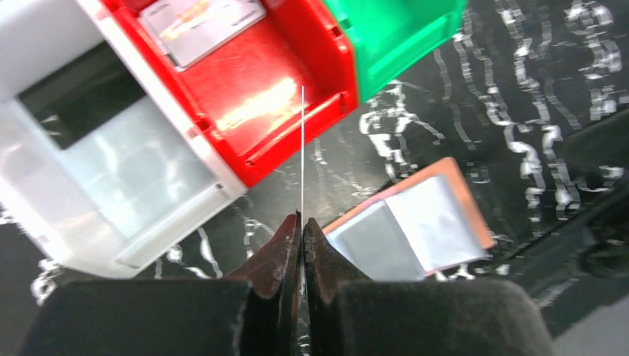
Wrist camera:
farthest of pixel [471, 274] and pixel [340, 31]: pixel [471, 274]
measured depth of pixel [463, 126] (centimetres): 35
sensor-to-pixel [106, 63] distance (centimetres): 26
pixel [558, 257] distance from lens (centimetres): 39
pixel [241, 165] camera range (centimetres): 24
